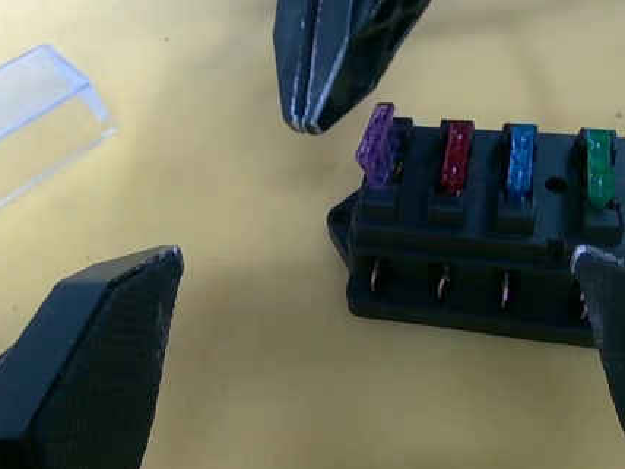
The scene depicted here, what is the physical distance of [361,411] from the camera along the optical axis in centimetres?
13.2

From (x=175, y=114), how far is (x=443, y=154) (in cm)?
10.4

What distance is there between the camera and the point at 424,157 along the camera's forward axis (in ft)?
0.451

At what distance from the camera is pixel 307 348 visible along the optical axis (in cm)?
14.2

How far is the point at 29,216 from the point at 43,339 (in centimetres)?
12.8

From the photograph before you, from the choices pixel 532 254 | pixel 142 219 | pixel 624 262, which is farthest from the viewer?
pixel 142 219

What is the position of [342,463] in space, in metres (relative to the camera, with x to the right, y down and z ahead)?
(0.006, 0.049, 0.125)

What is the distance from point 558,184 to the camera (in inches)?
5.18

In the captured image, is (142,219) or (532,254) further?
(142,219)

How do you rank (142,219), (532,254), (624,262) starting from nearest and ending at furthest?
(624,262) < (532,254) < (142,219)

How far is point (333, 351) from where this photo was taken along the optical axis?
5.59 inches

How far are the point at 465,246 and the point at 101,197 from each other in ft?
0.377

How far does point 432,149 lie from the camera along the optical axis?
138mm

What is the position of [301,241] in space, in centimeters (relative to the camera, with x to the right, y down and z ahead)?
(-0.3, 0.2, 16.1)

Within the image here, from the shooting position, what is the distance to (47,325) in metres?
0.069

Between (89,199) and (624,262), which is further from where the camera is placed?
(89,199)

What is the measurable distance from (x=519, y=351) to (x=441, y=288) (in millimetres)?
24

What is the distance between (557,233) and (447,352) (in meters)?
0.039

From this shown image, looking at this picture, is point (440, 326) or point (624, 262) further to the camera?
point (440, 326)

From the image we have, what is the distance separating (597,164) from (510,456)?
65 millimetres

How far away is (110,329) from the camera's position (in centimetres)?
7.3

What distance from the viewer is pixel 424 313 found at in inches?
5.46

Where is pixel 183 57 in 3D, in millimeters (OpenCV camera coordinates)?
(-49, -67, 217)
